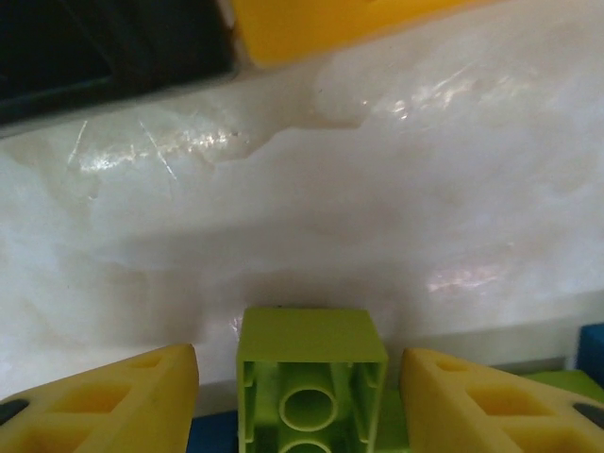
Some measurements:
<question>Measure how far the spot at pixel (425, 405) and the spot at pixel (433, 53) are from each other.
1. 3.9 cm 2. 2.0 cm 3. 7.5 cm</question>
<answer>3.</answer>
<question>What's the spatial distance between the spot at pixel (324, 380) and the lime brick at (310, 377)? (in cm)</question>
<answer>0.3 cm.</answer>
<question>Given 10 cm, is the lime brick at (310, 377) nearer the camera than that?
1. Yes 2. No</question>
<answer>1.</answer>
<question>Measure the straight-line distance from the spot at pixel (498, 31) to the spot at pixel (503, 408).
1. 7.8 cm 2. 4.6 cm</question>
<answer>1.</answer>
